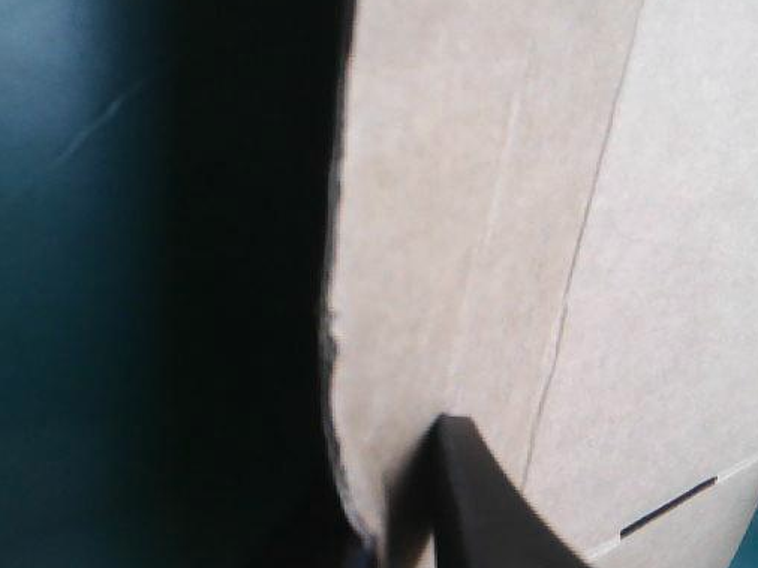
Q1. How far forward is the board at (676,183), measured from the fingertips along where the gripper points? (in mm)
A1. 53

Q2. Is the board at (676,183) left or right of the gripper, and by how much? (in mm)
A2. right 57

Q3. What is the up/down distance the TCP must travel in the tool frame to align with the board at (676,183)? (in mm)
A3. up 36

